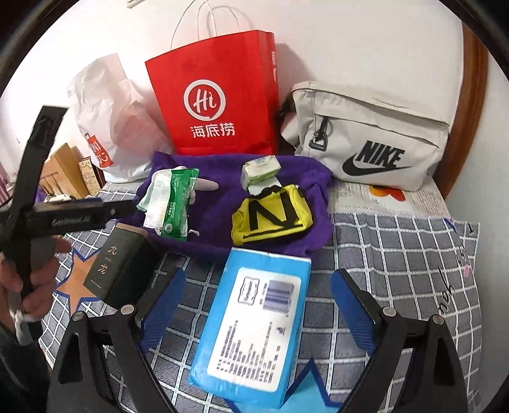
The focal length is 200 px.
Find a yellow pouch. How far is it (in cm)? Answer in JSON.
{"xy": [280, 211], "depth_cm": 26.6}
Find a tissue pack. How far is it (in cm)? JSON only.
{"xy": [242, 362], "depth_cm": 13.6}
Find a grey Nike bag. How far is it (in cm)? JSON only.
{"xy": [370, 137], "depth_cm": 27.2}
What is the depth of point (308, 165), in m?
0.335
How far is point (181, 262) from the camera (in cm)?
27.3
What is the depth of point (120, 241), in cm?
23.0
